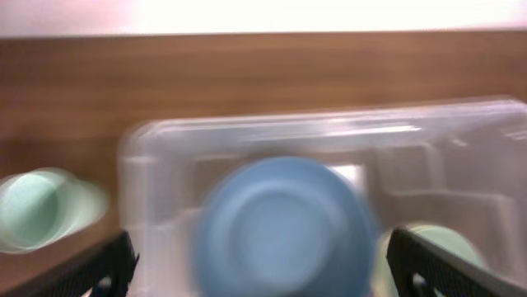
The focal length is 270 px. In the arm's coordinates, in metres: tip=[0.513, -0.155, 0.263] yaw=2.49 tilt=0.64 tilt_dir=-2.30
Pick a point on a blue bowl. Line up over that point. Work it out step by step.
Blue bowl: at (286, 234)
Where the gripper would land: (250, 211)
Offset right in the image ≈ 0.045 m
Offset up in the image ≈ -0.027 m
Image right, in the arm's axes = (cos(yaw), sin(yaw)) = (cos(2.49), sin(2.49)) = (-0.795, 0.606)
Image up, in the arm's axes = (-sin(yaw), cos(yaw)) = (-0.606, -0.795)
Move = offset right × image right + offset up × image up = 0.045 × (-0.795, 0.606) + (-0.027) × (-0.606, -0.795) = (-0.019, 0.049) m
Goal = tip + move = (0.513, -0.155) + (-0.019, 0.049) = (0.494, -0.106) m
Length of the move = √((-0.019)² + 0.049²) = 0.053 m
Lined up already (within 0.02 m)? 0.053 ≥ 0.02, so no
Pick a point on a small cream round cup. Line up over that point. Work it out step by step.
Small cream round cup: at (52, 205)
Where the gripper would land: (250, 211)
Offset right in the image ≈ -0.220 m
Offset up in the image ≈ 0.005 m
Image right, in the arm's axes = (cos(yaw), sin(yaw)) = (cos(2.49), sin(2.49)) = (-0.795, 0.606)
Image up, in the arm's axes = (-sin(yaw), cos(yaw)) = (-0.606, -0.795)
Move = offset right × image right + offset up × image up = -0.220 × (-0.795, 0.606) + 0.005 × (-0.606, -0.795) = (0.172, -0.137) m
Goal = tip + move = (0.513, -0.155) + (0.172, -0.137) = (0.685, -0.292) m
Length of the move = √(0.172² + (-0.137)²) = 0.220 m
Lined up already (within 0.02 m)? 0.220 ≥ 0.02, so no
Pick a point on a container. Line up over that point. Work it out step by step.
Container: at (432, 157)
Where the gripper would land: (250, 211)
Offset right in the image ≈ 0.262 m
Offset up in the image ≈ 0.077 m
Image right, in the arm's axes = (cos(yaw), sin(yaw)) = (cos(2.49), sin(2.49)) = (-0.795, 0.606)
Image up, in the arm's axes = (-sin(yaw), cos(yaw)) = (-0.606, -0.795)
Move = offset right × image right + offset up × image up = 0.262 × (-0.795, 0.606) + 0.077 × (-0.606, -0.795) = (-0.255, 0.098) m
Goal = tip + move = (0.513, -0.155) + (-0.255, 0.098) = (0.258, -0.057) m
Length of the move = √((-0.255)² + 0.098²) = 0.273 m
Lined up already (within 0.02 m)? 0.273 ≥ 0.02, so no
